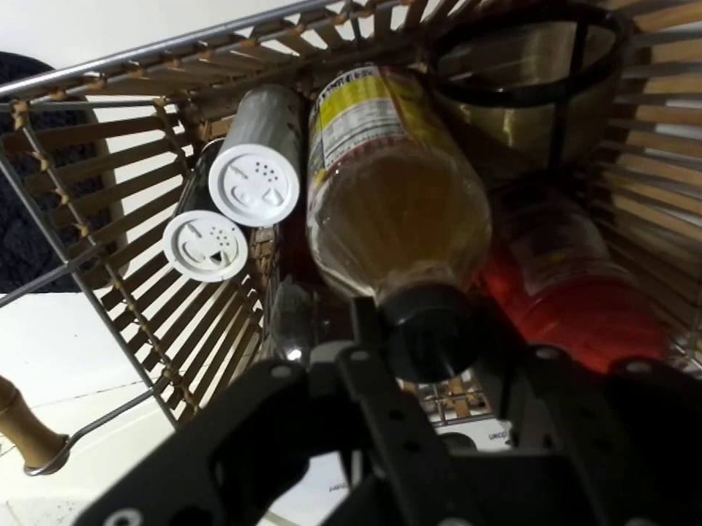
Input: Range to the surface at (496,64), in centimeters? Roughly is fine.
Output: 29 cm.
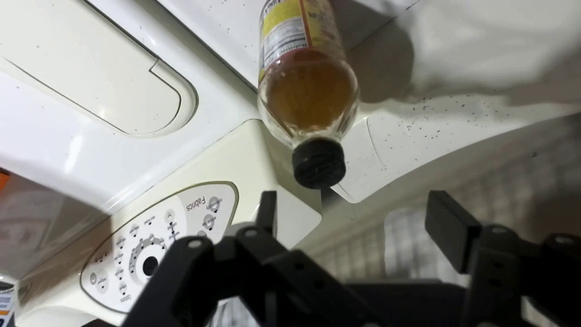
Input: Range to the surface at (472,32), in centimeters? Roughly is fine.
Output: 28 cm.
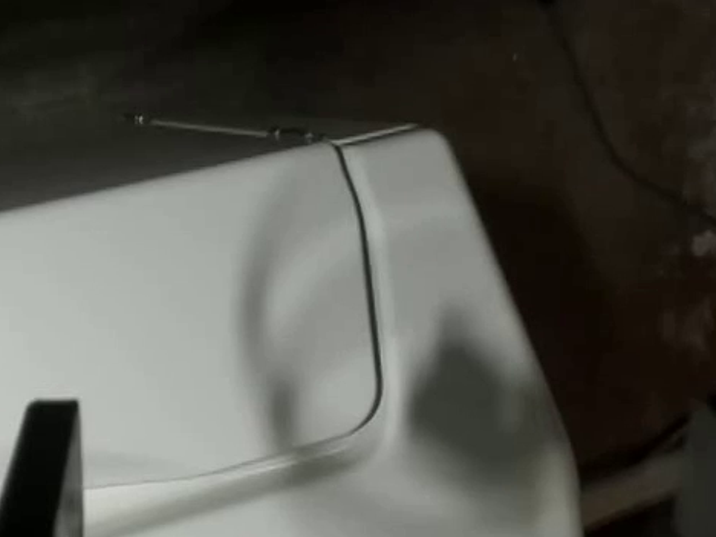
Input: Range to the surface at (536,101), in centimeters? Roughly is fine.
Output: 161 cm.
